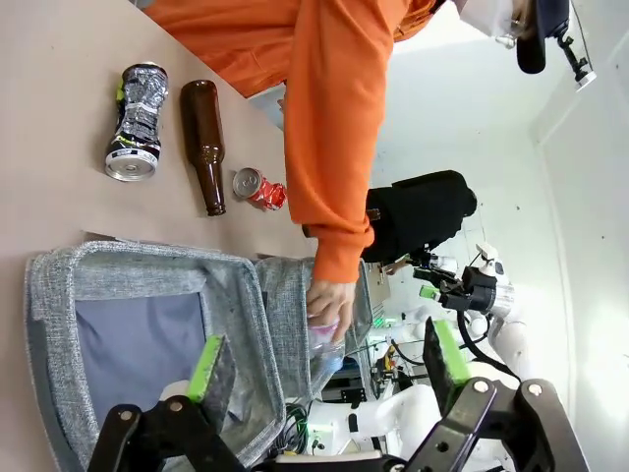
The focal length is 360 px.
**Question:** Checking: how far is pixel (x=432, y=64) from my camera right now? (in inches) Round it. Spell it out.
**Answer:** ninety inches

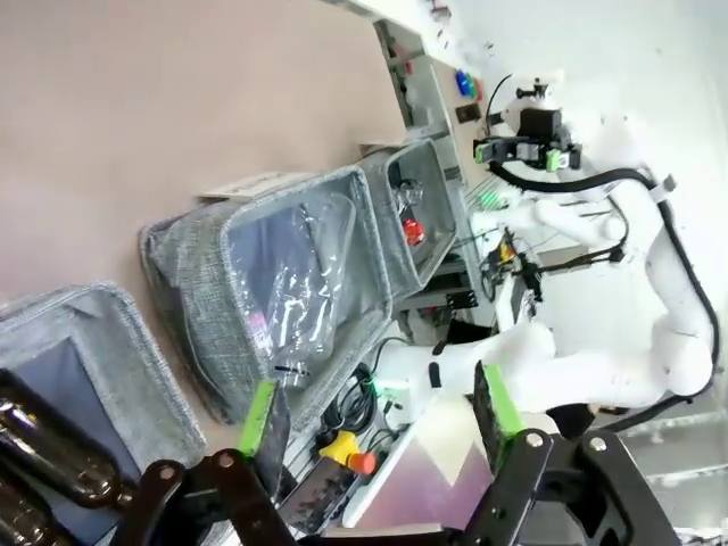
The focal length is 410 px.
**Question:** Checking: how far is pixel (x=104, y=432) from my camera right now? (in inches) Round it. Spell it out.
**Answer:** eleven inches

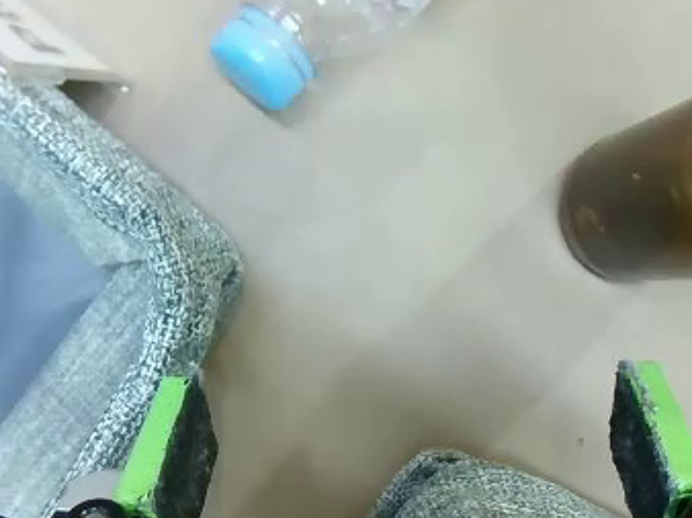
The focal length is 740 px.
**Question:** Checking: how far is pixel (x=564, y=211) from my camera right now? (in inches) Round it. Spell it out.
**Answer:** ten inches

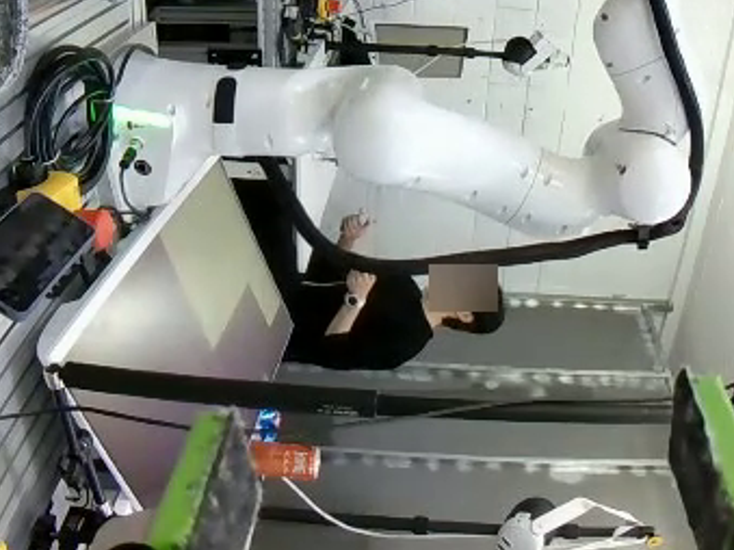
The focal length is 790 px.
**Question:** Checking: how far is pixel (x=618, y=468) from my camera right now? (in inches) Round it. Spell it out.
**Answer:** one hundred forty-three inches

